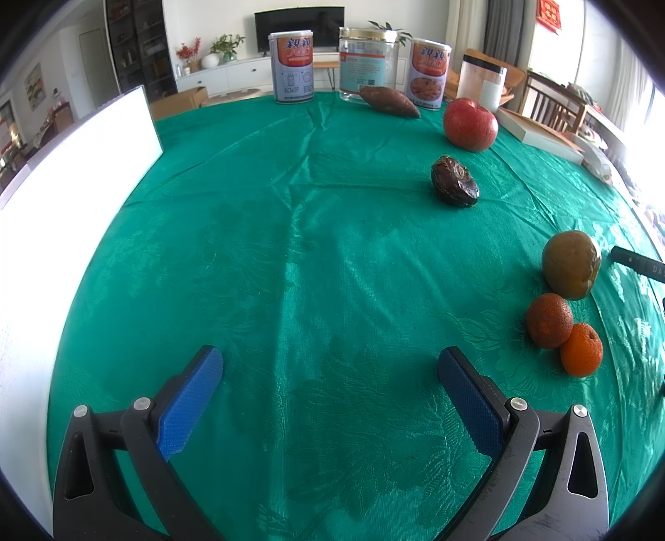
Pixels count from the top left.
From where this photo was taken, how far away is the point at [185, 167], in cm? 22.1 centimetres
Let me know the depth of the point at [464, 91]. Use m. 0.336 metres
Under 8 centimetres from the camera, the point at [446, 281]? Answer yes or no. no
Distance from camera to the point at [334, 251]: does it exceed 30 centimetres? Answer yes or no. no
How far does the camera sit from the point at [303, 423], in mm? 97 millimetres
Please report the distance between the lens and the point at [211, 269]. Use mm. 144 millimetres
